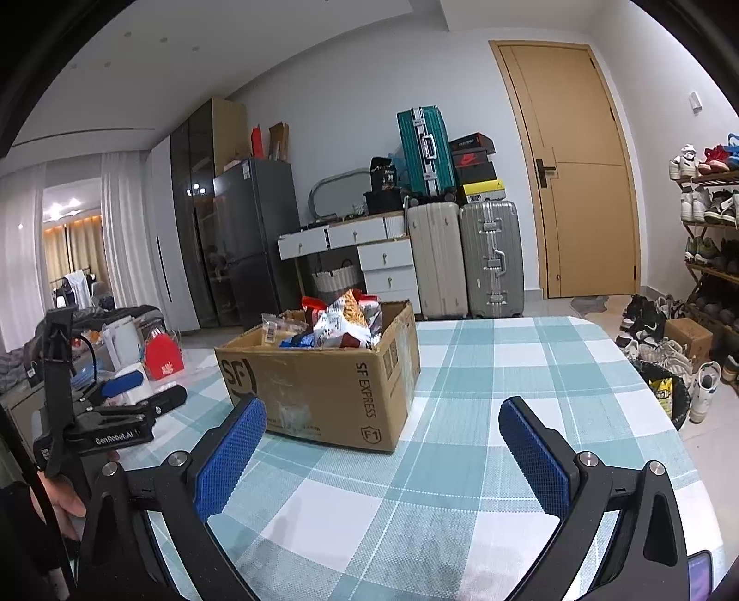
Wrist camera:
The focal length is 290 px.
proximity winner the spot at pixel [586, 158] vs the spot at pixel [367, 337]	The spot at pixel [367, 337]
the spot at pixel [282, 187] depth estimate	2.58 meters
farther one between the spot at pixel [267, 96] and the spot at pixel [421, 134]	The spot at pixel [267, 96]
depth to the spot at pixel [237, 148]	2.58 meters
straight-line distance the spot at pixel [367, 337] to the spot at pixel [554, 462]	0.24 meters
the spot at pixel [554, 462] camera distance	0.06 meters
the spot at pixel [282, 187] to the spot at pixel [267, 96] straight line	1.43 meters
